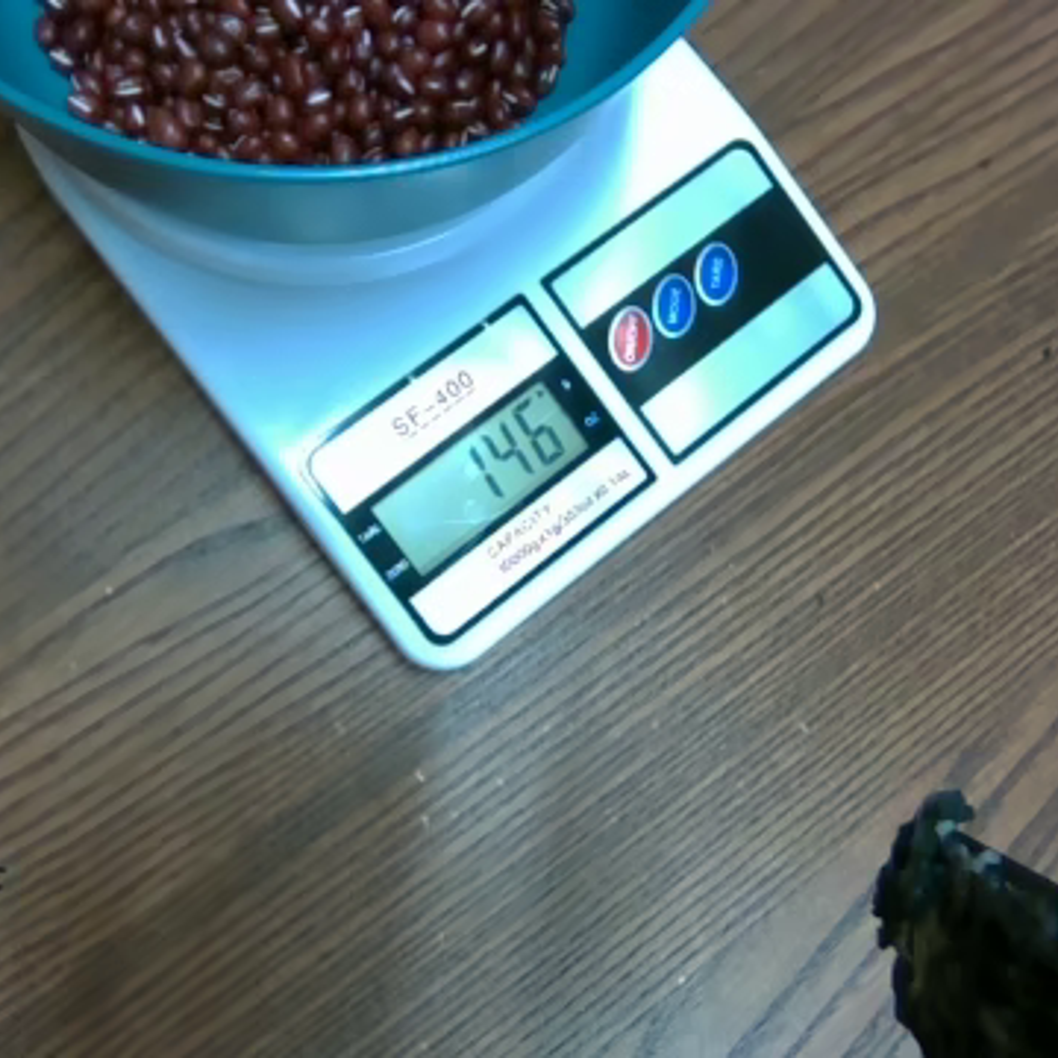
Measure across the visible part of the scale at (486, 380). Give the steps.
Actual span ~ 15.1 cm
Opposite edges: (226, 422), (702, 63)
Apparent span = sqrt((702 - 226)**2 + (422 - 63)**2) = 596 px
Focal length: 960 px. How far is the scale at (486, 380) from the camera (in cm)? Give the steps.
Depth = focal length * actual span / apparent span = 960 * 15.1 / 596 = 24.3 cm
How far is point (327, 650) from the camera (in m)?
0.233
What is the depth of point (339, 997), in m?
0.221
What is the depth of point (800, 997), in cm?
23.2
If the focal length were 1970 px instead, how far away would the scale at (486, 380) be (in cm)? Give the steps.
Depth = focal length * actual span / apparent span = 1970 * 15.1 / 596 = 49.9 cm
